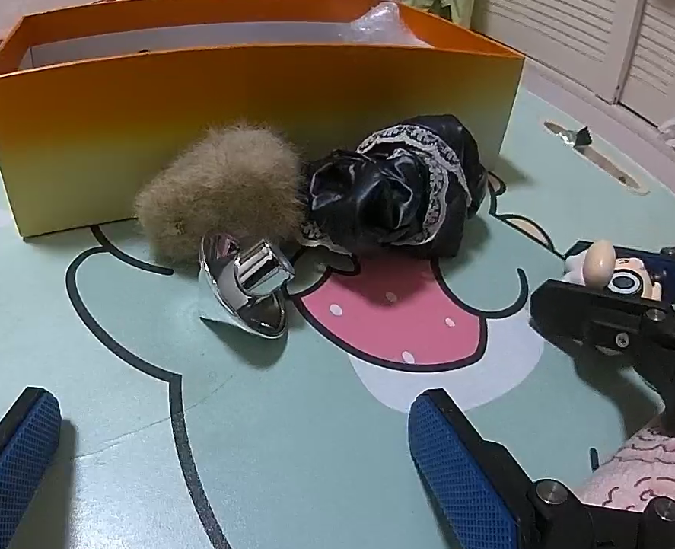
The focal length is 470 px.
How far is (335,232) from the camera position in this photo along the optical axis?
15.1 centimetres

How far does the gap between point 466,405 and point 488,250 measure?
0.08 m

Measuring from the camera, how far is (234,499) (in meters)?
0.10

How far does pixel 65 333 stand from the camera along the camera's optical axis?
0.13 meters

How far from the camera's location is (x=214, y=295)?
127 mm

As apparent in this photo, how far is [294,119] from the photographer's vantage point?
6.71 inches

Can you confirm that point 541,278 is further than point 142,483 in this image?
Yes

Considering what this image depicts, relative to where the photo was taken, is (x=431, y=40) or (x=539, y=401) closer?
(x=539, y=401)

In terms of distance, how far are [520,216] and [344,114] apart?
0.10 m

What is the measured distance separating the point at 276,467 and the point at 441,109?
0.540 feet

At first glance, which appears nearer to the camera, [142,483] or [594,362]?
[142,483]

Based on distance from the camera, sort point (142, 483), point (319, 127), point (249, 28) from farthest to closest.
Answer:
1. point (249, 28)
2. point (319, 127)
3. point (142, 483)

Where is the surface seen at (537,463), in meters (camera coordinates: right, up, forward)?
(0.062, -0.054, 0.122)

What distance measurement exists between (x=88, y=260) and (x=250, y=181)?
68mm

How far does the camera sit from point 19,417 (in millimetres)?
82

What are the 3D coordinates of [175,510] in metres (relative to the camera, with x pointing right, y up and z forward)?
(-0.036, -0.057, 0.097)

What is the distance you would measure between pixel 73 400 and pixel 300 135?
0.12m

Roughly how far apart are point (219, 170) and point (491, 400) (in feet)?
0.36

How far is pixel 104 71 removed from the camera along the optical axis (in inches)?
4.97

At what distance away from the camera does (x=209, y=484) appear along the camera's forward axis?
10.4 cm

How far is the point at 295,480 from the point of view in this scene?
0.358 ft

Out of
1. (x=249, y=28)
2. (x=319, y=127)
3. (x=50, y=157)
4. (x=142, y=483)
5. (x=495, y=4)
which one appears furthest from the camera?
(x=495, y=4)

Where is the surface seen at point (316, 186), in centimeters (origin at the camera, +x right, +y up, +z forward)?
(-0.7, 2.9, 15.7)
